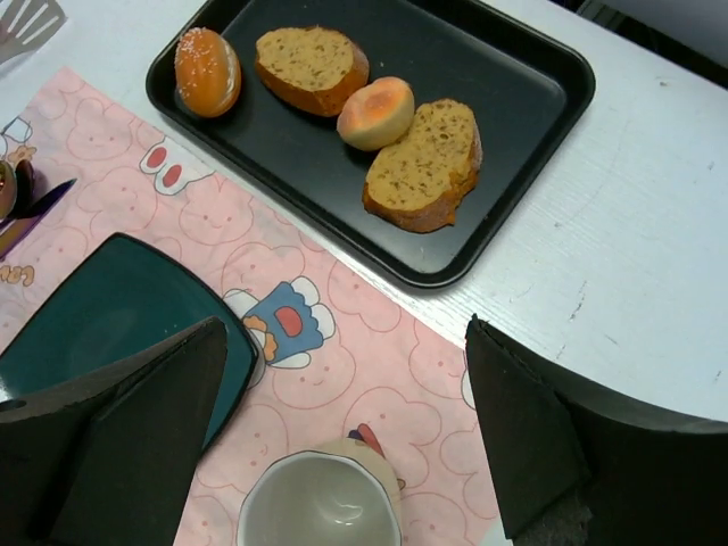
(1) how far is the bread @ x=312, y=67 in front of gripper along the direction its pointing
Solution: I'd say 29.3 cm.
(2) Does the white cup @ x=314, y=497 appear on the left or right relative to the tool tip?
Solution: Looks like left.
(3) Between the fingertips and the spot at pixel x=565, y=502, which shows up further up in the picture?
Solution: The fingertips are further up in the picture.
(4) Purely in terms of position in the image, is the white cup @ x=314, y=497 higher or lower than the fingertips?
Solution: In the image, the white cup @ x=314, y=497 appears lower than the fingertips.
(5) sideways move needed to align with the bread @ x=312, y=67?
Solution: For the bread @ x=312, y=67: 4.0 cm to the left.
